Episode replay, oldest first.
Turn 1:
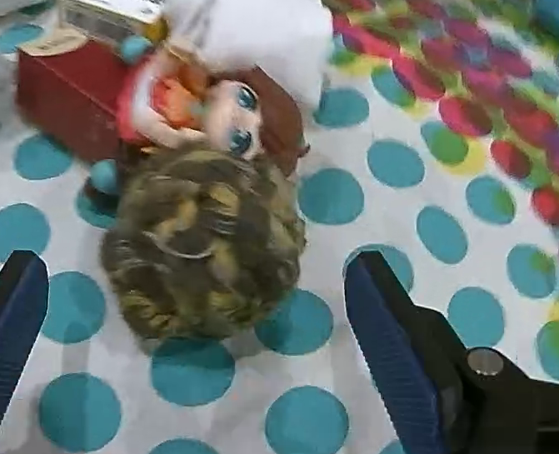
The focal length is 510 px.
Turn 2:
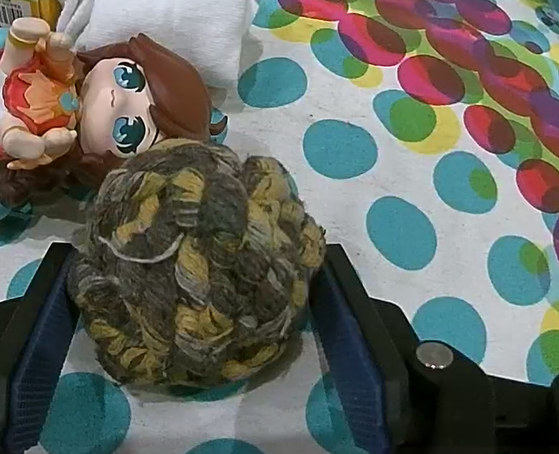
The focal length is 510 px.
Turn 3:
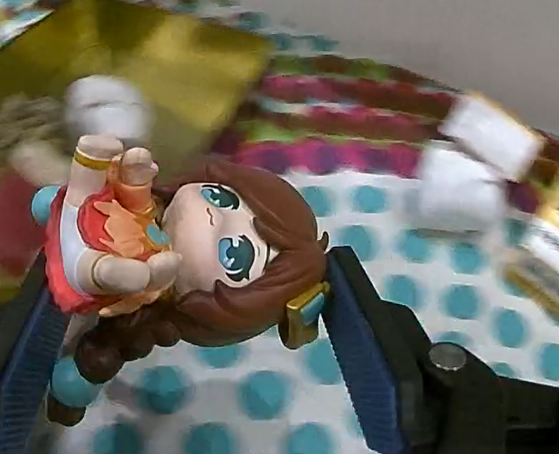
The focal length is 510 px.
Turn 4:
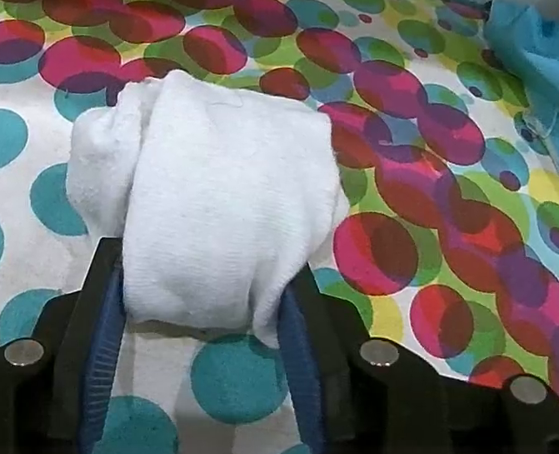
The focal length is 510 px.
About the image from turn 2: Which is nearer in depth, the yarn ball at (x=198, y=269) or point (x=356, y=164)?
The yarn ball at (x=198, y=269)
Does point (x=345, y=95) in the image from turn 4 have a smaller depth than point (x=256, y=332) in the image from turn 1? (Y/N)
N
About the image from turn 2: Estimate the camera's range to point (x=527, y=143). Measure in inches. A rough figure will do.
8 in
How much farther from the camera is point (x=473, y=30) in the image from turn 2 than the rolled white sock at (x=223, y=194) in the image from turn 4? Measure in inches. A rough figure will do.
5 in
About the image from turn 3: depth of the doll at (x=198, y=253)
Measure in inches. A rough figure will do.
4 in
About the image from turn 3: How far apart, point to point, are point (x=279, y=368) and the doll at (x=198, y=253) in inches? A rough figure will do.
7 in
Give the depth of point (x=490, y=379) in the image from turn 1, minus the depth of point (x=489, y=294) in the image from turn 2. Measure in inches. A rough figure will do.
-3 in
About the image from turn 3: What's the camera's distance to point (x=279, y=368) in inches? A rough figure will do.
11 in
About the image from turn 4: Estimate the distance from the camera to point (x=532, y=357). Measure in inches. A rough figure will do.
7 in
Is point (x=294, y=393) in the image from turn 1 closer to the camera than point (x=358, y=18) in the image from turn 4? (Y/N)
Y
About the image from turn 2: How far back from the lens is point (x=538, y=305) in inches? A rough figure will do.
6 in
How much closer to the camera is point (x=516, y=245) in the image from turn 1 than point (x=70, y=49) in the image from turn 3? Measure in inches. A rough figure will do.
7 in
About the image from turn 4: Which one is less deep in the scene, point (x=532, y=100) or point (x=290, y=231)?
Point (x=290, y=231)
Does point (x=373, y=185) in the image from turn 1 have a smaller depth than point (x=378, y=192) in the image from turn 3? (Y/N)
Y
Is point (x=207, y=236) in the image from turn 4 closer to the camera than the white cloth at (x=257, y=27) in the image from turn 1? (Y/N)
Y
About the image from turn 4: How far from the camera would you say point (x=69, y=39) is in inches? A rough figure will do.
7 in
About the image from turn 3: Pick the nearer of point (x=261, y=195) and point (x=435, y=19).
Point (x=261, y=195)
